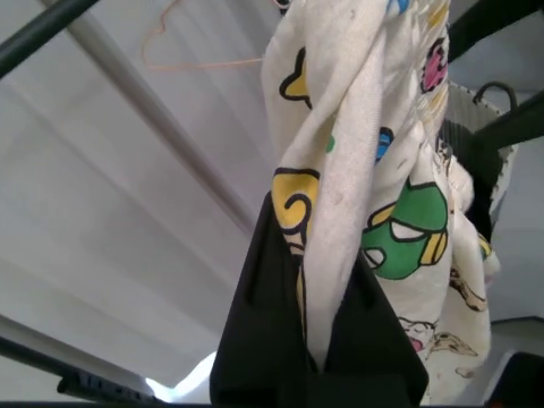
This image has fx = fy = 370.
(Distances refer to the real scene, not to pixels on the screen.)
<question>Please give distance of the spot at (172, 356) from the spot at (498, 294). Roughly is fine.</question>
<answer>roughly 1019 mm</answer>
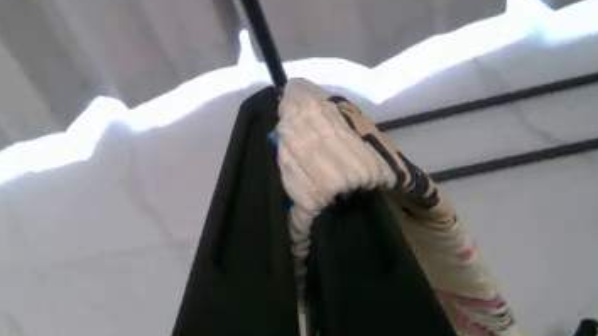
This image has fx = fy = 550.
<question>Please give distance of the spot at (559, 21) from the spot at (374, 7). Roughly is fine.</question>
<answer>roughly 384 mm</answer>
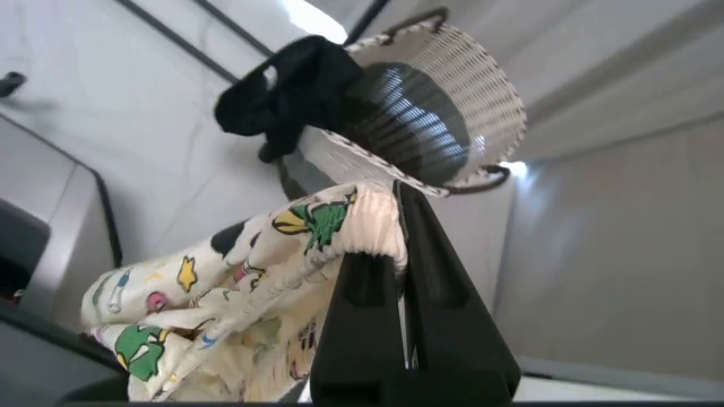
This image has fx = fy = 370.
<question>Please give distance of the spot at (644, 102) from the spot at (548, 234). Roughly is fine.</question>
<answer>roughly 491 mm</answer>
